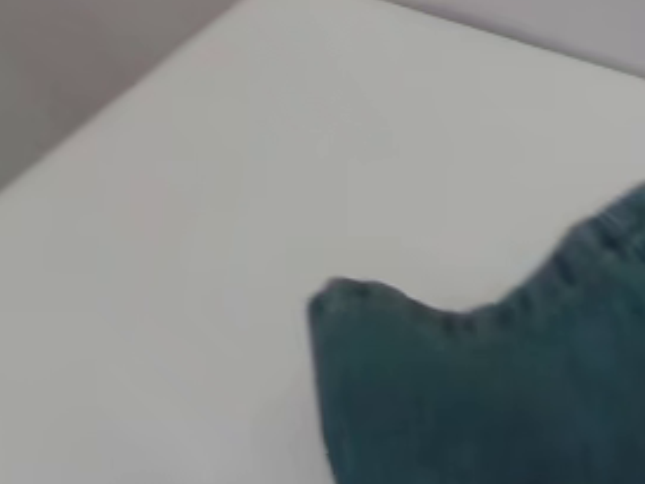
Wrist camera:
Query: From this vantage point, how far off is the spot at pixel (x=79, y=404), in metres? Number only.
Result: 0.666
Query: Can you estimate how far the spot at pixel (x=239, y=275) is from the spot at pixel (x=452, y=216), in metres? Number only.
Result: 0.109
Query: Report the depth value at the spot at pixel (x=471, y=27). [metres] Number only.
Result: 0.752
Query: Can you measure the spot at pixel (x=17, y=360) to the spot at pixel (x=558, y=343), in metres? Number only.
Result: 0.295
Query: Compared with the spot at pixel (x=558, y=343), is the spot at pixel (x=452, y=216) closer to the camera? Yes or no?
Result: No
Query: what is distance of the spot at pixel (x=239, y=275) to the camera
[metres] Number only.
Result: 0.686
